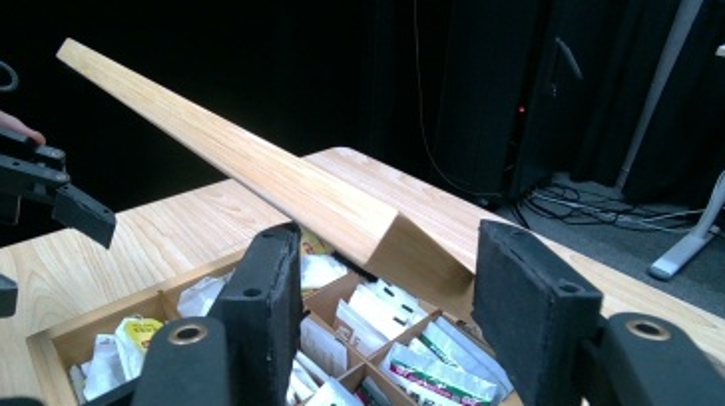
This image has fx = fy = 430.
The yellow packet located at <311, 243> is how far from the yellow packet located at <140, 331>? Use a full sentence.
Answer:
A straight line from the yellow packet located at <140, 331> to the yellow packet located at <311, 243> would be 15.2 centimeters long.
